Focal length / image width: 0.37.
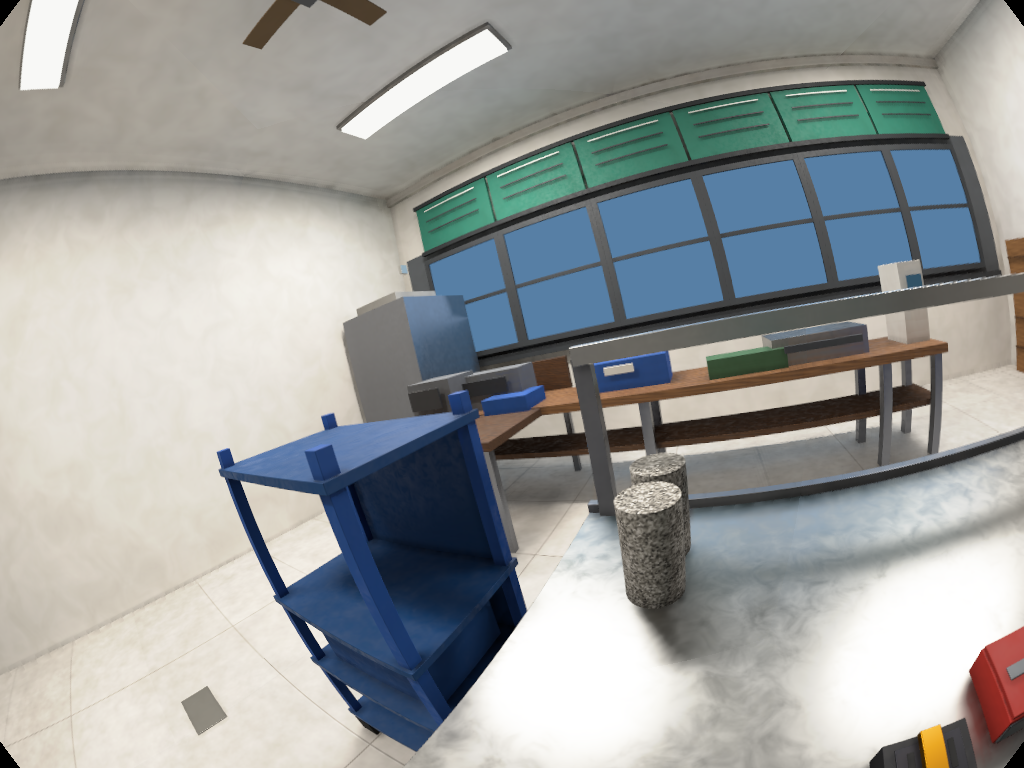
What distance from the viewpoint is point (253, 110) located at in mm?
2287

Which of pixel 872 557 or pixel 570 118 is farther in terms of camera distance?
pixel 570 118

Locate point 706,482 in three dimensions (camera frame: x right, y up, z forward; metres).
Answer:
(1.548, -0.784, 2.654)

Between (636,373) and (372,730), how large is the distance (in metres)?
2.76

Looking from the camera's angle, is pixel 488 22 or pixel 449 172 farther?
pixel 449 172

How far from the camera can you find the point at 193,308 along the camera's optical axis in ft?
9.16

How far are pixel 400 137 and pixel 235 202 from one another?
2.14m

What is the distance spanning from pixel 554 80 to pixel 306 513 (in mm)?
5620

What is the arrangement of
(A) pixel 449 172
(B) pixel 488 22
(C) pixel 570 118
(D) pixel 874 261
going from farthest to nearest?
(A) pixel 449 172
(C) pixel 570 118
(D) pixel 874 261
(B) pixel 488 22

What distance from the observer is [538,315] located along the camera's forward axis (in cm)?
462.7

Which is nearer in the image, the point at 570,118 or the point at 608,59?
the point at 608,59

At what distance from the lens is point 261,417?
3.41m

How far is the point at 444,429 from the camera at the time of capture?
0.87 metres

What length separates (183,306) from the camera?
105.92 inches

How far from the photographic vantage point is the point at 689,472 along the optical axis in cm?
292.5

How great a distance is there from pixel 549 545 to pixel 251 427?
10.446 ft

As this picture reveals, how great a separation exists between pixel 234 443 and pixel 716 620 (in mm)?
4102

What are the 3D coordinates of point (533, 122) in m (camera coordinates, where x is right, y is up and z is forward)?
(0.282, 3.425, 4.104)

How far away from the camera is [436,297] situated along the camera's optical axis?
4382 millimetres

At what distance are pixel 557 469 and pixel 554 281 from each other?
7.276ft

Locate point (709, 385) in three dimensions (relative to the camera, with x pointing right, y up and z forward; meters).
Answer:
(1.337, -0.010, 2.310)

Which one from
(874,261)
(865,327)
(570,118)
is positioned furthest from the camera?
(570,118)

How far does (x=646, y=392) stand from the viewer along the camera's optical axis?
2.53 m
